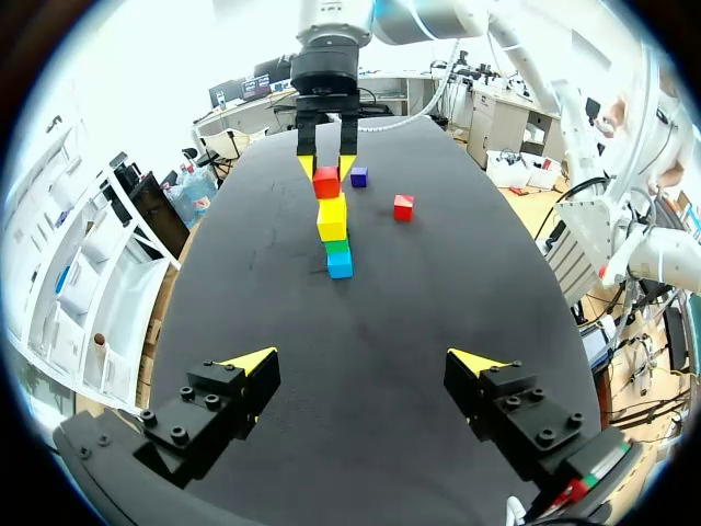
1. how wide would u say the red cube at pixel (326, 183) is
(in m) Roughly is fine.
approx. 0.03 m
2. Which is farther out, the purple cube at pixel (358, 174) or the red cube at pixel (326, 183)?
the purple cube
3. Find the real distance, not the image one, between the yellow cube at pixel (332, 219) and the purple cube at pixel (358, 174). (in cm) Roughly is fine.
approx. 21 cm
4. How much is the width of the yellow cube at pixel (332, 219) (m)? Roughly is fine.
approx. 0.03 m
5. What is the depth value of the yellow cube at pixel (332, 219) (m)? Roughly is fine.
approx. 0.26 m
